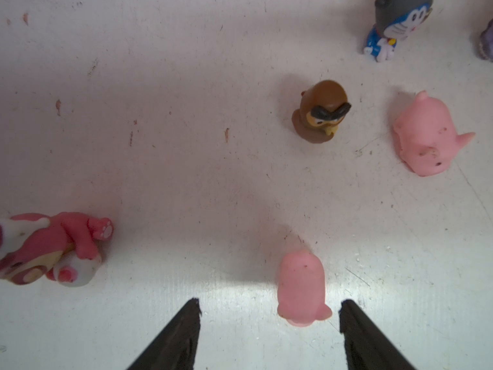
1. Would the pink bear seen at 20,248 have to move rightward in the picture to reach its centre?
A. no
B. yes
B.
2. Sweeping the pink bear seen at 20,248 away from the pink pig seen at 428,141 means moving it which way in the image, right or left?
A. right
B. left
B.
3. Suppose a robot must pull the pink pig seen at 428,141, not push it, so it ends up further off-centre in the image. Which side of the pink pig seen at 428,141 should the gripper hold, left or right?
A. left
B. right
B.
4. If this photo were rotated 180 degrees, which would then sit nearer the top edge, the pink bear seen at 20,248 or the pink pig seen at 428,141?
A. the pink bear
B. the pink pig
A.
